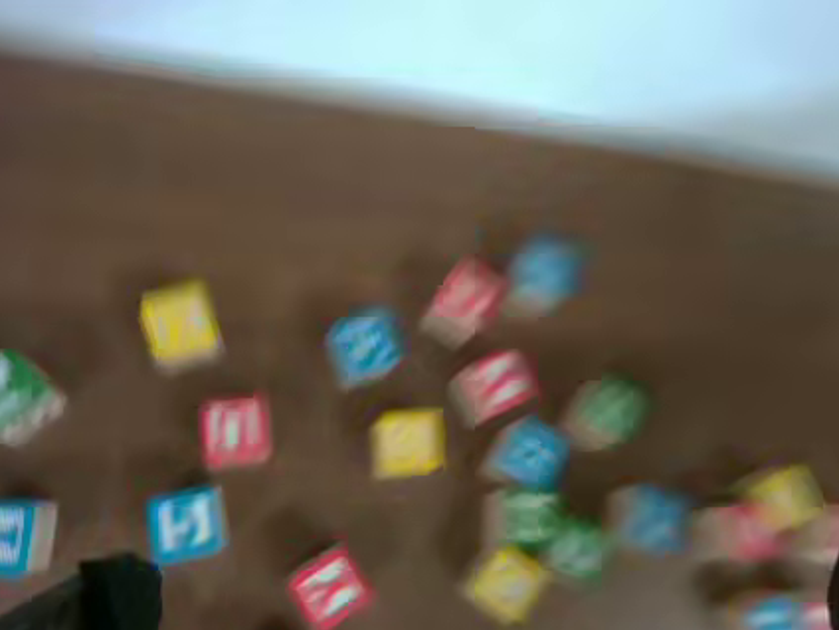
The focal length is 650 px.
Planning a pinch grasp on the red block at pixel (x=234, y=419): how wide is it? A rough figure will do.
=> About 33 mm.
Depth of the wooden block at pixel (x=179, y=315) from the viewer? A rough figure will do.
=> About 331 mm.
Give an estimate of the distance between the red block at pixel (x=234, y=419) and the wooden block at pixel (x=179, y=315). A rough figure will do.
=> About 61 mm.
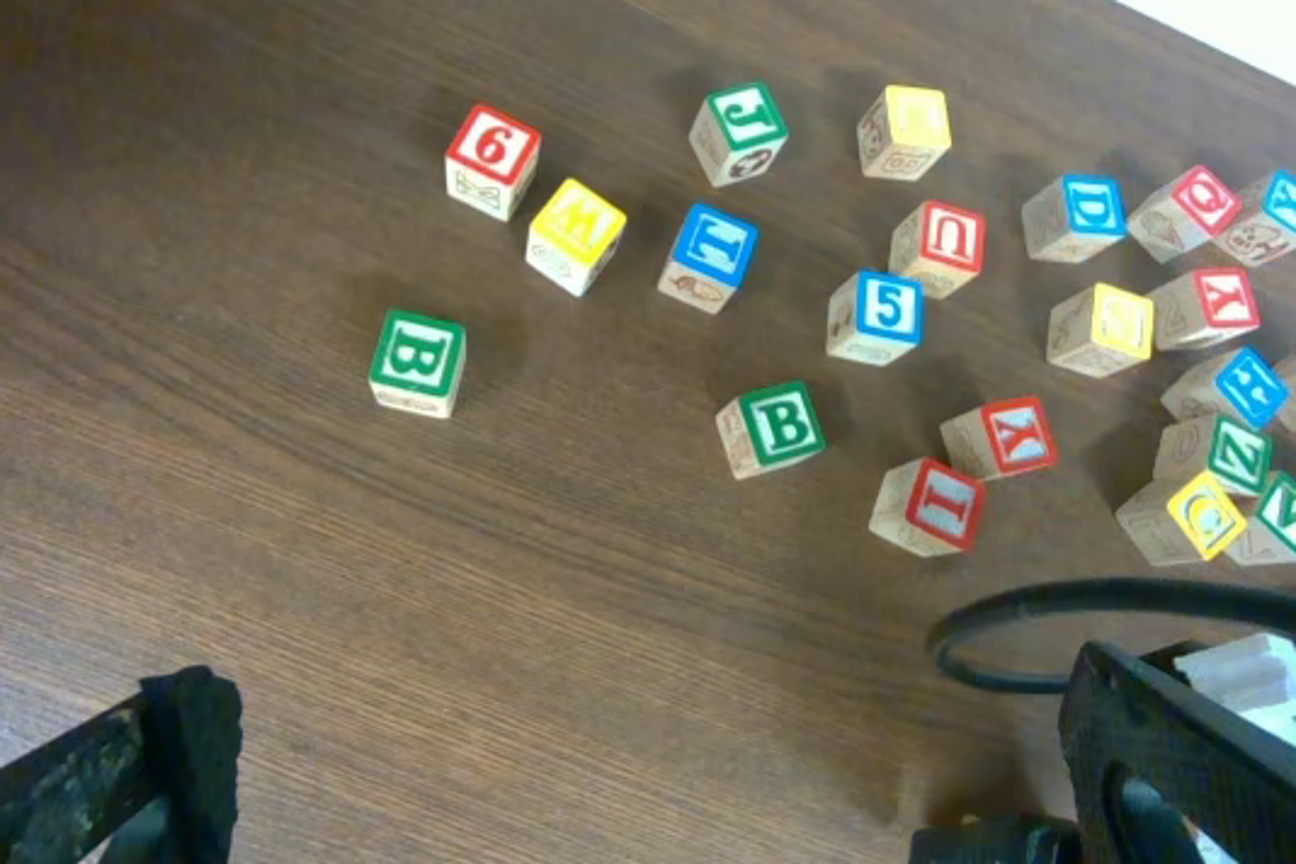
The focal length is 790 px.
Planning a pinch grasp on the wooden block at pixel (x=925, y=515): how wide is it? A rough figure will do.
=> About 40 mm.
Depth of the wooden block at pixel (x=925, y=515) from the viewer? A rough figure will do.
=> About 319 mm.
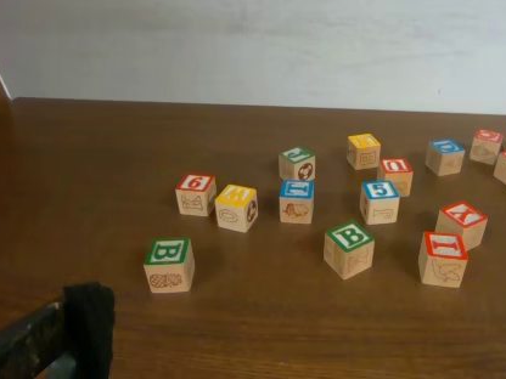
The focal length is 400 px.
Depth of the wooden block at pixel (x=442, y=253) from the viewer? A rough figure will do.
=> About 306 mm.
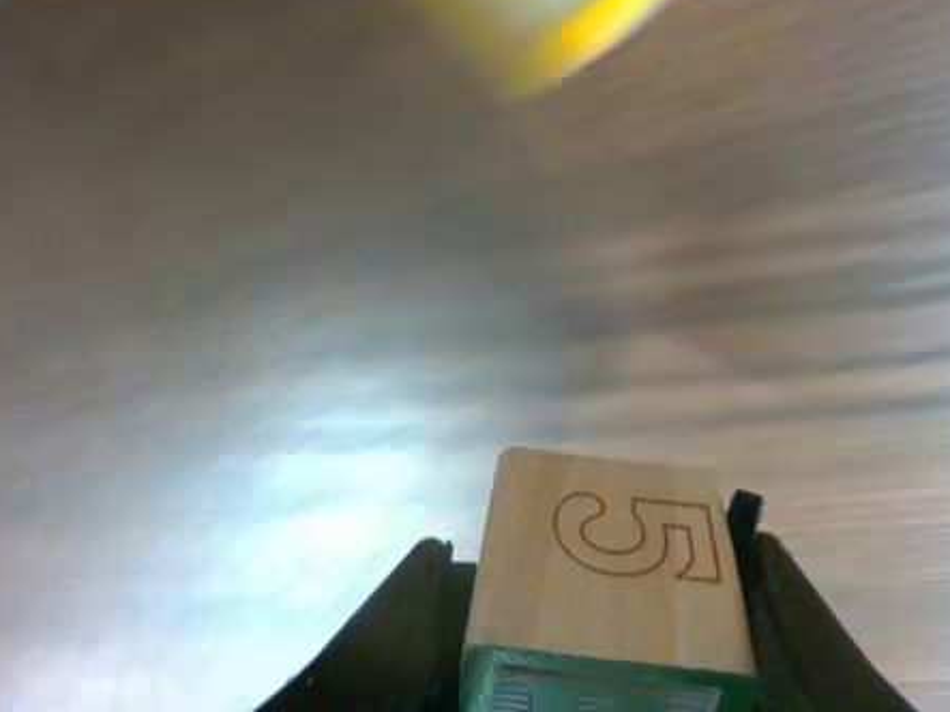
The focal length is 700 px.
Depth of the wooden block at pixel (x=607, y=575) from the viewer? A rough figure will do.
=> About 69 mm.
